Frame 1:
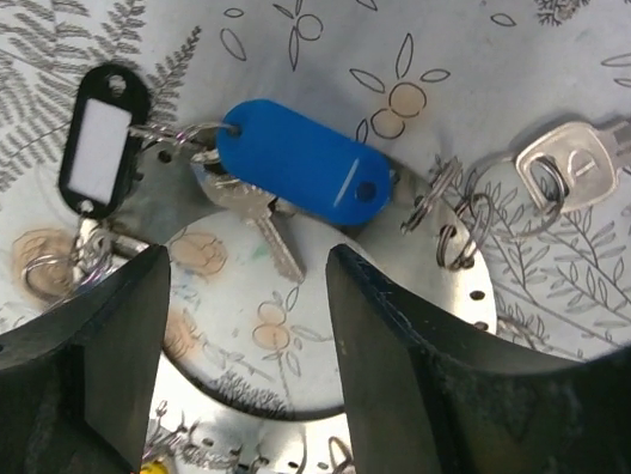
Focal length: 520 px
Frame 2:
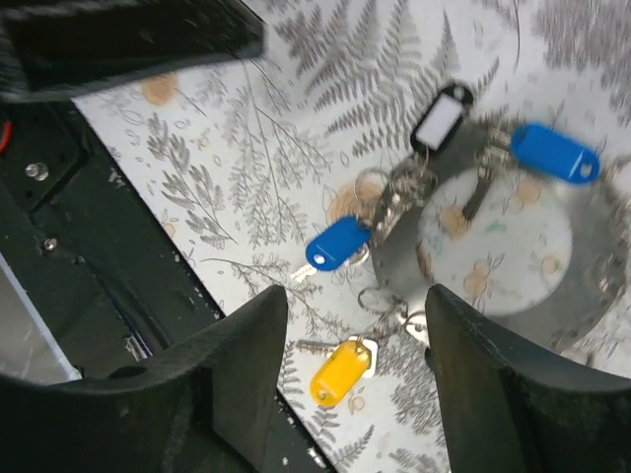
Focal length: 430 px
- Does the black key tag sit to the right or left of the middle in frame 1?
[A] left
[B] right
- A
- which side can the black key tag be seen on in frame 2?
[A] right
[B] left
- A
